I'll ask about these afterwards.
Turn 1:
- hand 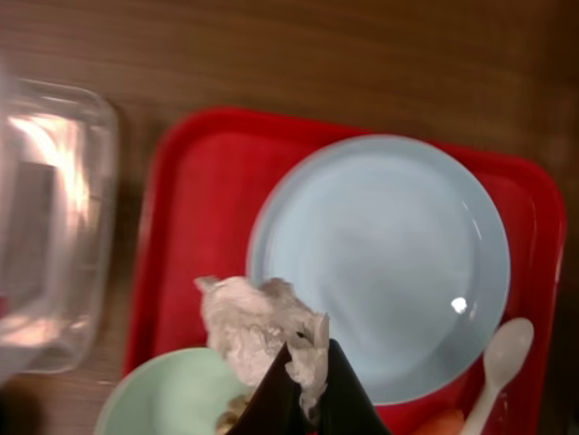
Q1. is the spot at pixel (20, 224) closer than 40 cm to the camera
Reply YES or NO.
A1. YES

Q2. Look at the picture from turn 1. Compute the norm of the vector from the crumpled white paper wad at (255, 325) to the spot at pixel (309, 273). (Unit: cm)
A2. 19.3

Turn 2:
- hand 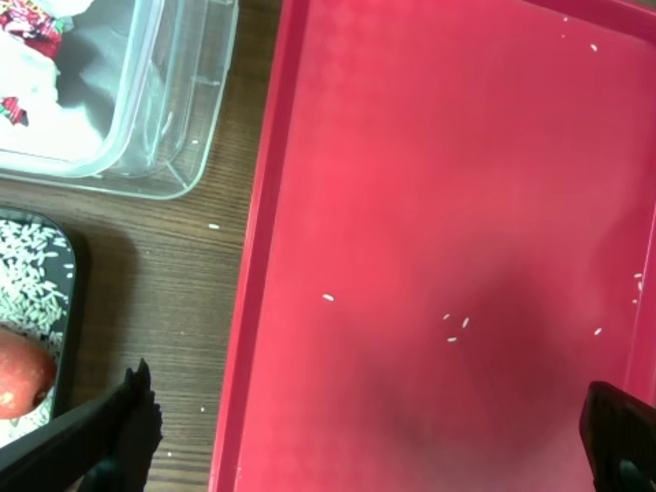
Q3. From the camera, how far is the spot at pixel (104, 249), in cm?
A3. 25.6

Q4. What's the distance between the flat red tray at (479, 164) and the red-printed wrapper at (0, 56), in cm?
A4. 25.4

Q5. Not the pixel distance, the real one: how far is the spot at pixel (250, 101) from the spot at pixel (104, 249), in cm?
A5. 11.6

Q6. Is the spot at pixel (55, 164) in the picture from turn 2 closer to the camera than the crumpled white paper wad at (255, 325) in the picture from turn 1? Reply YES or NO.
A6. NO

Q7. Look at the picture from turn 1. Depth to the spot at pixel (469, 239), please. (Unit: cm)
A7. 28.6

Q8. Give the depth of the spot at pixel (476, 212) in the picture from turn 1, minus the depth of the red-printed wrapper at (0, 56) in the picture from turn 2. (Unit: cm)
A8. 7.3

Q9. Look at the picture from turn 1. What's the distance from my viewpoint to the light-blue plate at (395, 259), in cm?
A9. 28.9

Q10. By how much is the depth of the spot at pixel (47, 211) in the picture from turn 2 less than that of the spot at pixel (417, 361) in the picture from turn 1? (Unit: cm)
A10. 3.8

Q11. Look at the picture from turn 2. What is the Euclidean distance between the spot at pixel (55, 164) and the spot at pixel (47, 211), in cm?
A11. 2.6

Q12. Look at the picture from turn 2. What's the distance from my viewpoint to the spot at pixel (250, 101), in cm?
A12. 26.3

